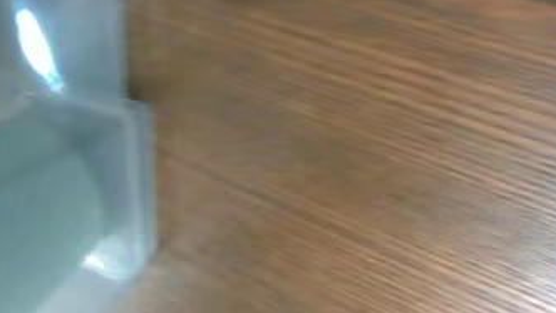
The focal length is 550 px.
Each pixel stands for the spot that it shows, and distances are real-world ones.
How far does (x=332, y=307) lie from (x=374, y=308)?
1.4cm

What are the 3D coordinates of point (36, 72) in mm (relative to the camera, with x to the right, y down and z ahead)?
(-83, -29, 179)

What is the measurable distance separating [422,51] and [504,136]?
0.088ft

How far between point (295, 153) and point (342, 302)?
51 millimetres

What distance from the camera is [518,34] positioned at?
120 mm

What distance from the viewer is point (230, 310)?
0.196 meters

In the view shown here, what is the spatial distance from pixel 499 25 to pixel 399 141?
0.117 feet

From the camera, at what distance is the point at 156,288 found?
209 millimetres

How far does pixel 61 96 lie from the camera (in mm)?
180

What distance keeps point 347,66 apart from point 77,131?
9.8 centimetres

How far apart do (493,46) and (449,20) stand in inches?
0.42

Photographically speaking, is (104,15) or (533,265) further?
(104,15)

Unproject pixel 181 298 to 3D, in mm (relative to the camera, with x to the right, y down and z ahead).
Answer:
(-37, 54, 205)

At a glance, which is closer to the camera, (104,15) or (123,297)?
(104,15)

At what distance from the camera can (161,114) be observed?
17.1 cm

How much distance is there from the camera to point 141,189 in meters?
0.186

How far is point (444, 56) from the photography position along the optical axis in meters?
0.128

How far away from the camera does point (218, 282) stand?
0.192 metres

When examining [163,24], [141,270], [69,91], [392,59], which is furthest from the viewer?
[141,270]

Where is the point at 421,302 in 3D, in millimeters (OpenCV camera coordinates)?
(40, 41, 159)

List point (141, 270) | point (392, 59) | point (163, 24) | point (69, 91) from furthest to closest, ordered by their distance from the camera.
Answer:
point (141, 270), point (69, 91), point (163, 24), point (392, 59)

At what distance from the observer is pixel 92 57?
17.0 centimetres

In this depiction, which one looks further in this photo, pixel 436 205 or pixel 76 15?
pixel 76 15
